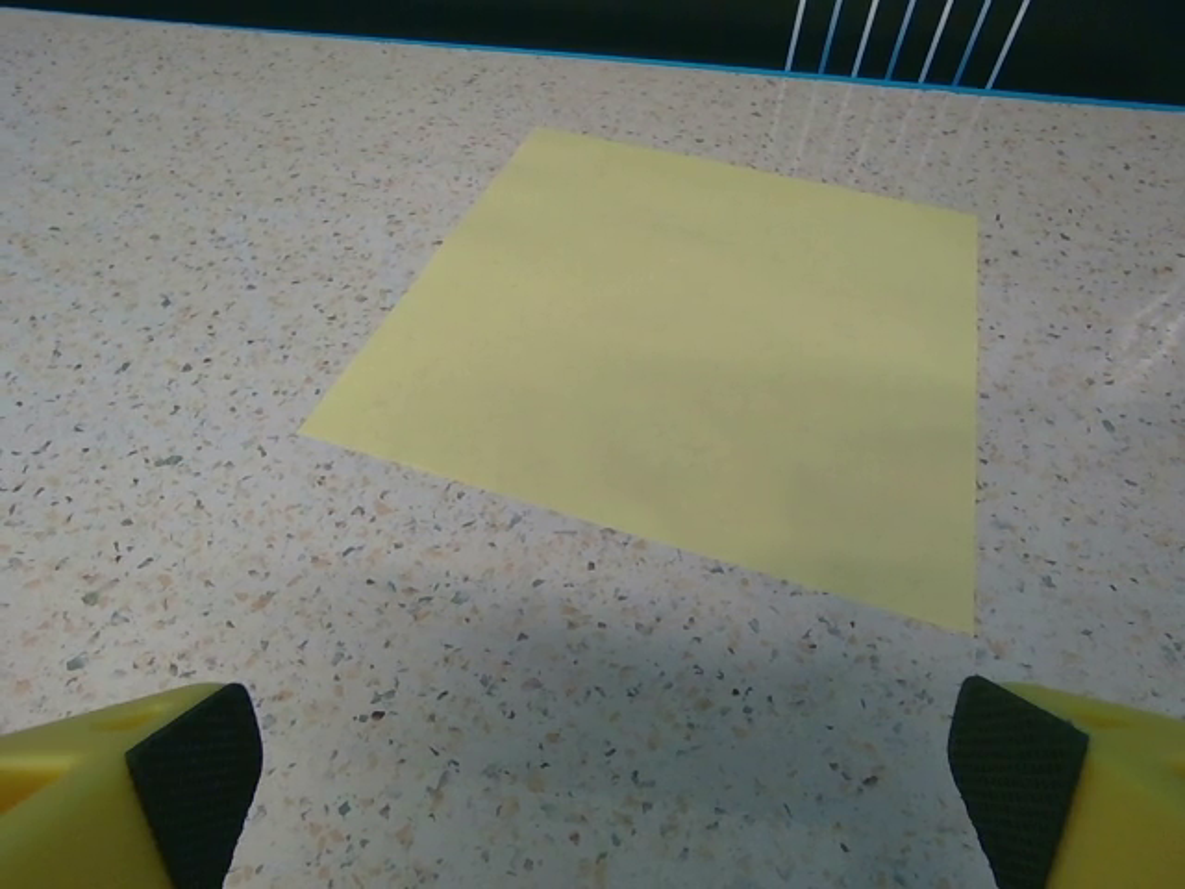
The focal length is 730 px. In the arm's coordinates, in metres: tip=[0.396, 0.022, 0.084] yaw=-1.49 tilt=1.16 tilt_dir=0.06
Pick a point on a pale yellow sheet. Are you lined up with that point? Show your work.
Pale yellow sheet: pixel (700, 356)
Going straight down, the gripper lands at: (590, 850)
Offset right in the image: about 0.036 m
Offset up in the image: about 0.149 m
Image right, in the arm's axes = (cos(yaw), sin(yaw)) = (cos(-1.49), sin(-1.49)) = (0.081, -0.997)
Image up, in the arm's axes = (-sin(yaw), cos(yaw)) = (0.997, 0.081)
Move = offset right * image right + offset up * image up = 0.036 * (0.081, -0.997) + 0.149 * (0.997, 0.081) = (0.151, -0.024) m
Goal = tip + move = (0.396, 0.022) + (0.151, -0.024) = (0.547, -0.002) m
Distance to move = sqrt(0.151^2 + (-0.024)^2) = 0.153 m
Lined up (within 0.02 m)? 0.153 >= 0.02, so no
